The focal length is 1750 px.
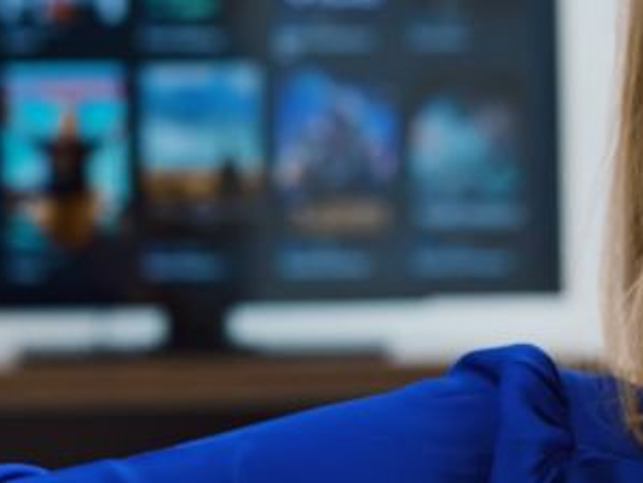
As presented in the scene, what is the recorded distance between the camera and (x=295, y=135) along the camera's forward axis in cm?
340

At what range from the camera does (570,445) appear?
0.91 meters

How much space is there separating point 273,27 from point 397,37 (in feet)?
0.79

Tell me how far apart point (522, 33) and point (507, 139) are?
21 cm

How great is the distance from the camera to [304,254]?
3427 millimetres

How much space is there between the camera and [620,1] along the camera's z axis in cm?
105

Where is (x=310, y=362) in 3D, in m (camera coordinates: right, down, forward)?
(-0.02, 0.22, 3.21)

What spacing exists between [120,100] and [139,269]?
33 centimetres

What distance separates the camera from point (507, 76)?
3450 millimetres

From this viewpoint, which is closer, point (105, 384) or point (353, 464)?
point (353, 464)

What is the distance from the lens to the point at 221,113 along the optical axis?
3395 millimetres

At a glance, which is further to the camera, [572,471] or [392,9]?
[392,9]

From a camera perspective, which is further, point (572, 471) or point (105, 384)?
point (105, 384)

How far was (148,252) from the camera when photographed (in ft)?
11.1

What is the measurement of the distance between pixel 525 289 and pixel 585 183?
1.11 feet

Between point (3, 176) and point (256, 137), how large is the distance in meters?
0.49

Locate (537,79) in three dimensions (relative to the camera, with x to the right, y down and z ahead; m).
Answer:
(0.43, -0.32, 3.45)

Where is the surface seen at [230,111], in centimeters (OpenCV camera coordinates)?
(-18, -25, 340)

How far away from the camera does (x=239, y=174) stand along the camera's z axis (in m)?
3.40

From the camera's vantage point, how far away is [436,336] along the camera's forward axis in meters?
3.64

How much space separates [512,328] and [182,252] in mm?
741
